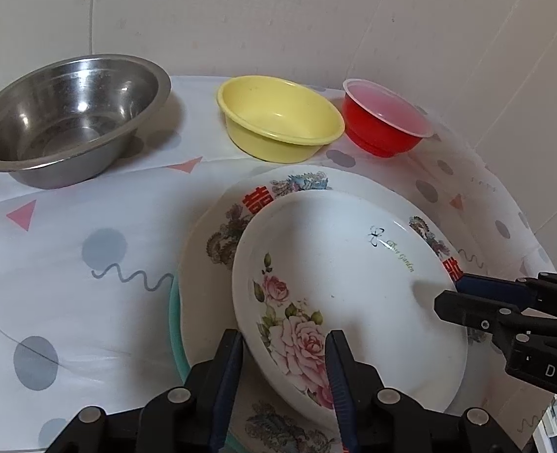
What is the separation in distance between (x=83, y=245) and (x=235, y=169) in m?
0.130

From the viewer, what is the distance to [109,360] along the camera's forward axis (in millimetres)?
127

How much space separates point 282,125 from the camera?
300 millimetres

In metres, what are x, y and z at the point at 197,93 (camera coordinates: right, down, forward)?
(-0.090, -0.149, 0.305)

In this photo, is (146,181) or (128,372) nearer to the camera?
(128,372)

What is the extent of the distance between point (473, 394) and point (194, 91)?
1.294 feet

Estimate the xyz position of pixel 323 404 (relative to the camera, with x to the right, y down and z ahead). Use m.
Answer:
(0.022, 0.085, 0.127)

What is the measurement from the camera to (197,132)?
0.849 feet

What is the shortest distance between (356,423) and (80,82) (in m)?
0.316

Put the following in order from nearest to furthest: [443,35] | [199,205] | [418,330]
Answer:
[418,330]
[199,205]
[443,35]

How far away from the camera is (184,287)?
0.422 feet

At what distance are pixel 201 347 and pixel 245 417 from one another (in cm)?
3.4

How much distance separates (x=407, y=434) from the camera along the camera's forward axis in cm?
5.5

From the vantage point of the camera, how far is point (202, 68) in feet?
1.134

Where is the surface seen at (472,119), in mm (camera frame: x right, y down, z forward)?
(552, -324, 706)

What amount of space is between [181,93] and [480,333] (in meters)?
0.376

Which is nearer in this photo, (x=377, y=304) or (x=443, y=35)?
(x=377, y=304)

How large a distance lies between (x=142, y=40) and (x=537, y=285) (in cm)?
43.1

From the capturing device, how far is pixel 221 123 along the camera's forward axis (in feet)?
0.910

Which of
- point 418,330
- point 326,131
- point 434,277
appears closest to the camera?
point 418,330

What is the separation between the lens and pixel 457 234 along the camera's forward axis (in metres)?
0.280

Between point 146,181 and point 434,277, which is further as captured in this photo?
point 146,181

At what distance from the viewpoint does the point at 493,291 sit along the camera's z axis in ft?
0.511
